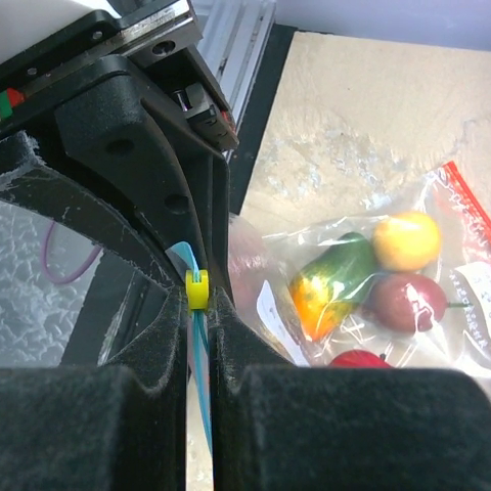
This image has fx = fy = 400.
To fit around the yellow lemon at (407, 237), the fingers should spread 2.6 inches.
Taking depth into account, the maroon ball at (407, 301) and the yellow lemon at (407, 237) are 2.4 inches apart.
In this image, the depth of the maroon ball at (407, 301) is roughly 14.8 inches.
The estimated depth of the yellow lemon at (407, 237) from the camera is 15.1 inches.
